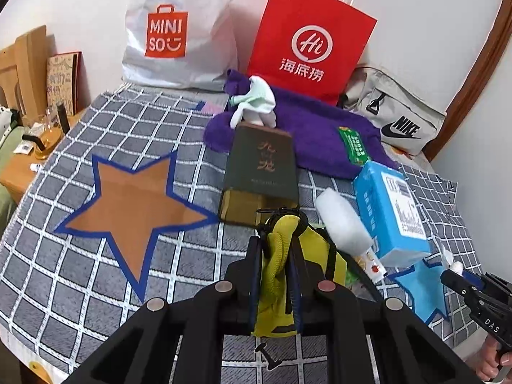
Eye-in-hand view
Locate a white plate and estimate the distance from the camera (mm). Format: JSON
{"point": null, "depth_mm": null}

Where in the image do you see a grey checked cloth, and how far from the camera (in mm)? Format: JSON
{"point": [97, 283], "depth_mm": 149}

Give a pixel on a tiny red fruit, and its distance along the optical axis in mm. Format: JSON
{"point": null, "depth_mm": null}

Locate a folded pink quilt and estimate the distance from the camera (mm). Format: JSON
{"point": null, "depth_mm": null}

